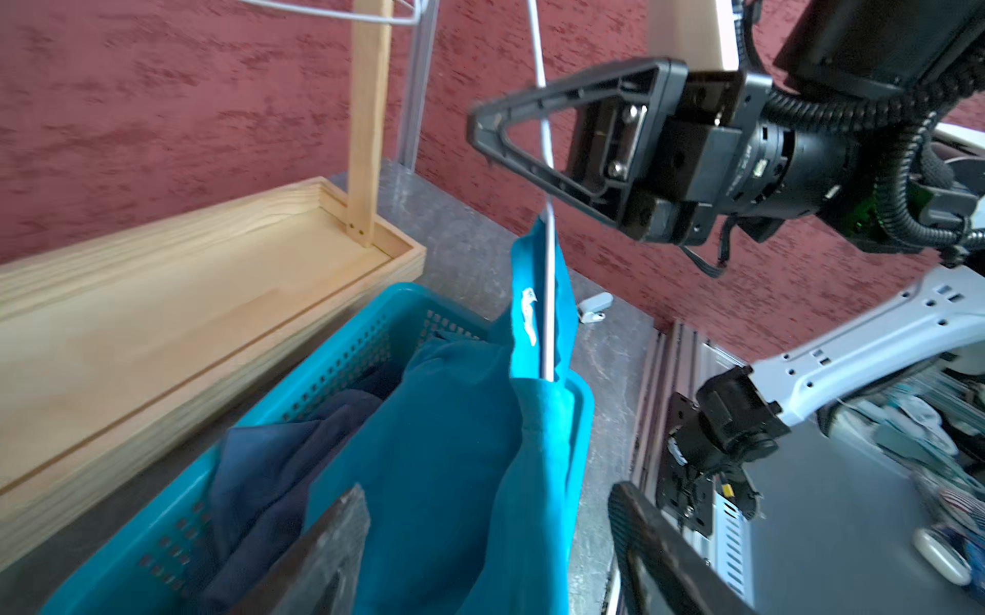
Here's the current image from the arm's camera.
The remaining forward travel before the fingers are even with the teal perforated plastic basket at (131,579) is 49 mm.
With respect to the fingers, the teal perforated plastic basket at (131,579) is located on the left.
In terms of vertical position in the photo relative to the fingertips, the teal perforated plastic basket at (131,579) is further down.
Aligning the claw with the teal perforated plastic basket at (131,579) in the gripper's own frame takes 207 mm to the left and 135 mm down.
